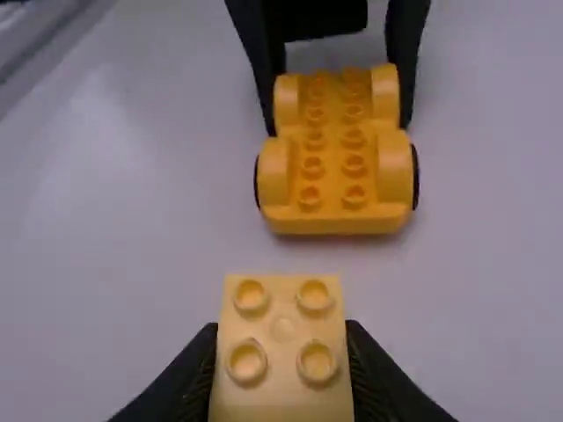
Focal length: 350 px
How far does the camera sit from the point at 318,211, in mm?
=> 130 mm.
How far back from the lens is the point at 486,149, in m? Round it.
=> 0.16 m.
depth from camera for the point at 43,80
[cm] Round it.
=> 28 cm.
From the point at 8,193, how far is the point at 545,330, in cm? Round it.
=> 26 cm.
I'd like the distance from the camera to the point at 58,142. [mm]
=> 220 mm.
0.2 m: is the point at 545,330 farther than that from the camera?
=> No.
